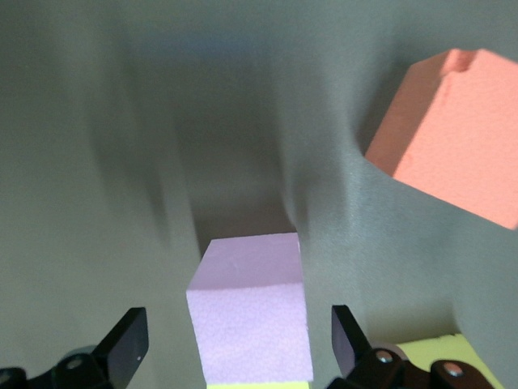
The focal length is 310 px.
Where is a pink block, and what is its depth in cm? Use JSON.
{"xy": [252, 316], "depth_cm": 15.0}
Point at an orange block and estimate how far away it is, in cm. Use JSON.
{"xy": [452, 150], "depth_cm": 13.0}
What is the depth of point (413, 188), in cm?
19.6
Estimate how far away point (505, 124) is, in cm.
12.5
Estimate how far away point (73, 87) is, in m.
0.198
